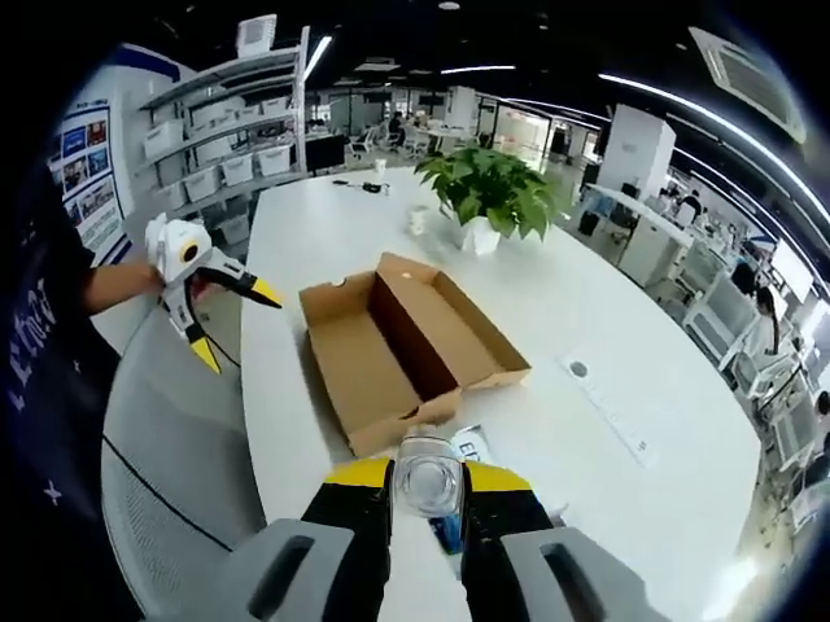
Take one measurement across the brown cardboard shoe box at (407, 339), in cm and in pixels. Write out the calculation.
True span ≈ 31.2 cm
Endpoints: (323, 378), (477, 308)
Span in the image = sqrt((477 - 323)^2 + (378 - 308)^2) = 169 px
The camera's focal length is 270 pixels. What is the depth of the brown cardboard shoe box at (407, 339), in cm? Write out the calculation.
Distance = focal length * true span / span in the image = 270 * 31.2 / 169 = 49.8 cm
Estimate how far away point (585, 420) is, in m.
0.412
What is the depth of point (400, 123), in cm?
477.0
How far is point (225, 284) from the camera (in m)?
0.275
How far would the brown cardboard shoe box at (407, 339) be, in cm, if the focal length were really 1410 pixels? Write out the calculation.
Distance = focal length * true span / span in the image = 1410 * 31.2 / 169 = 260.3 cm
